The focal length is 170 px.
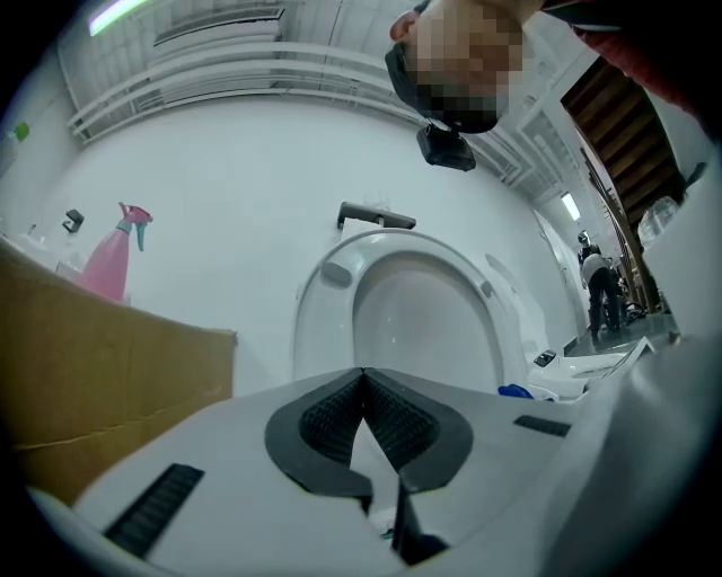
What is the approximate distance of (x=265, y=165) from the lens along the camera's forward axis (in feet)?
2.09

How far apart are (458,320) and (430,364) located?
0.301 ft

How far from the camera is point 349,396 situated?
0.291ft

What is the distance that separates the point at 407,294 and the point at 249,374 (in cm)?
44.3

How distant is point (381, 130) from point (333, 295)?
5.471 feet

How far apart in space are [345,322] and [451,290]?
196mm

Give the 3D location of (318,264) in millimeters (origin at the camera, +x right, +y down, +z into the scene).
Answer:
(-55, -30, 217)

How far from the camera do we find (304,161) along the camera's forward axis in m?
0.71

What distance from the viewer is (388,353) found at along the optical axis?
199mm

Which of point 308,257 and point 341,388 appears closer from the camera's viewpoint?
point 341,388

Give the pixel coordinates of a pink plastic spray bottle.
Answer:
[114,254]

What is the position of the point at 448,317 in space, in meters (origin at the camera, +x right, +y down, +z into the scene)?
(0.137, 0.047, 0.248)

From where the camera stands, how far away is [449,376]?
0.666 feet

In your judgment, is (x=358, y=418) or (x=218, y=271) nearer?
(x=358, y=418)

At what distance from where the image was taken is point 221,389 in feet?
0.94

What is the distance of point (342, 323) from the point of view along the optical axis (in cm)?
18.9

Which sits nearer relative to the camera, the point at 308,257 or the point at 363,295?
the point at 363,295

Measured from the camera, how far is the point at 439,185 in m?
1.02
